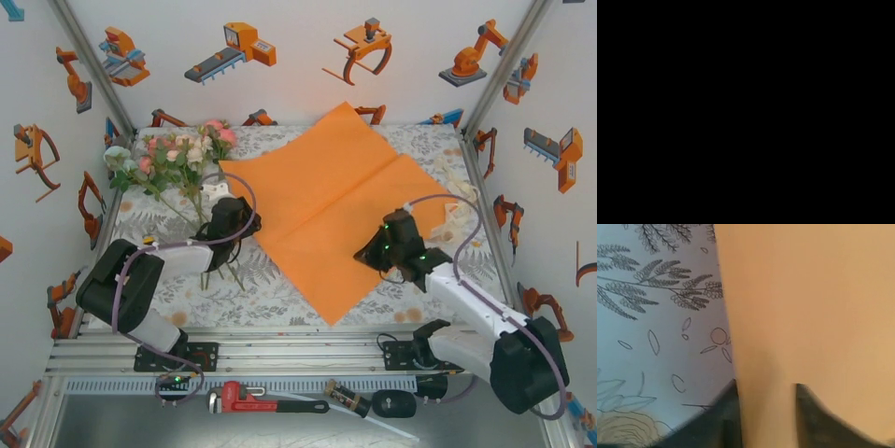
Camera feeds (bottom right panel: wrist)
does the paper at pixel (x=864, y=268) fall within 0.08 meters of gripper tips No.
